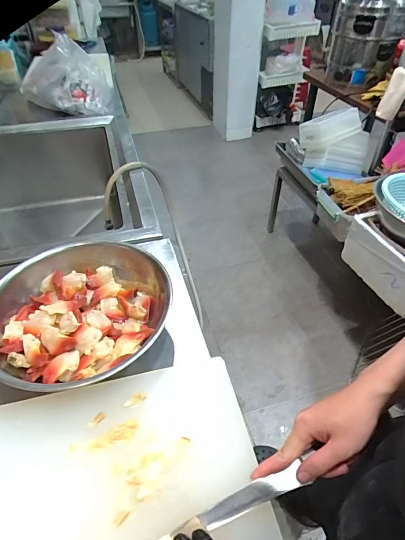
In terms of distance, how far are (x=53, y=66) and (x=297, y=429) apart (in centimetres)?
126.0

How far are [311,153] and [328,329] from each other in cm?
83.8

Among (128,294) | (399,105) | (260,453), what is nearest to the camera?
(128,294)

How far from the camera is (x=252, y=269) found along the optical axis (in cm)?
188.9

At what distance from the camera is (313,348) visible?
4.987ft

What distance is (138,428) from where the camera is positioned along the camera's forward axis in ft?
1.42

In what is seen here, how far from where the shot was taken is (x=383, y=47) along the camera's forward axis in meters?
1.85

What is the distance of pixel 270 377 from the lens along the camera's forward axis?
56.39 inches

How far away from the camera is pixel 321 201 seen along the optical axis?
55.92 inches

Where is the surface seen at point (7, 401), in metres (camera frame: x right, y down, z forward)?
(-0.270, 0.182, 0.472)

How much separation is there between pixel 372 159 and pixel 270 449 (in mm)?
1363

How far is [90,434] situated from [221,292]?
1.33 metres

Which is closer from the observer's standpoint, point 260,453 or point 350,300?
point 260,453

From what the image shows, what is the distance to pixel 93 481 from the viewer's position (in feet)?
1.31

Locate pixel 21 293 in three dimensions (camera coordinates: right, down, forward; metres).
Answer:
(-0.318, 0.041, 0.597)

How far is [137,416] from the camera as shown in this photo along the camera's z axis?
1.455 ft

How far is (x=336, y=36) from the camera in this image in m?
1.94

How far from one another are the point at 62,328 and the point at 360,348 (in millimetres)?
1376

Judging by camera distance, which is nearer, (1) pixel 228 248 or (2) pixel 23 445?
(2) pixel 23 445

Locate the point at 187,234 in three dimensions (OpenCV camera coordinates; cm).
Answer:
(-8.8, -21.3, 203.3)

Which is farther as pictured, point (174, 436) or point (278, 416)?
point (278, 416)

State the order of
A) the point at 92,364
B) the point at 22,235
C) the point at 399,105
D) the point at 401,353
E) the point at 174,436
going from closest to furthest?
the point at 401,353 → the point at 174,436 → the point at 92,364 → the point at 22,235 → the point at 399,105

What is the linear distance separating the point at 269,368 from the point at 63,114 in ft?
4.19
